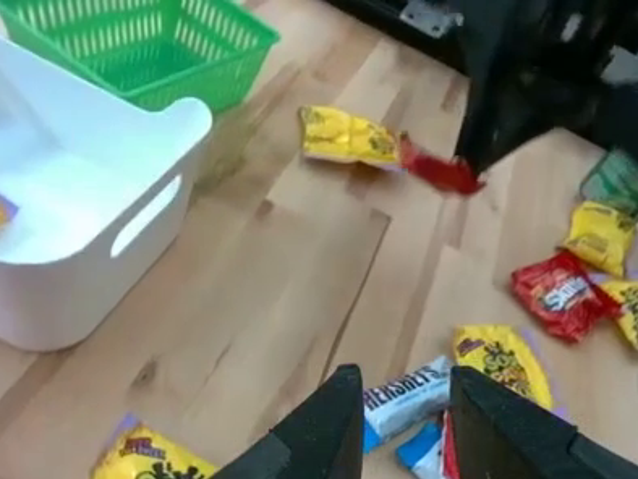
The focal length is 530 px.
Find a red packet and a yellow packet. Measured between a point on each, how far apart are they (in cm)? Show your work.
Red packet: pixel (556, 290), depth ≈ 39.5 cm
Yellow packet: pixel (599, 241), depth ≈ 44.7 cm
Gap in the image plane ≈ 7.1 cm
Depth gap = 44.7 - 39.5 = 5.2 cm
Straight-line distance = √(gap in the image plane² + depth gap²) = √(7.1² + 5.2²) = 8.8 cm
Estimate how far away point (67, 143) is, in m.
0.318
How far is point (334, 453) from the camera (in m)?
0.068
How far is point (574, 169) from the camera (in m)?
0.546
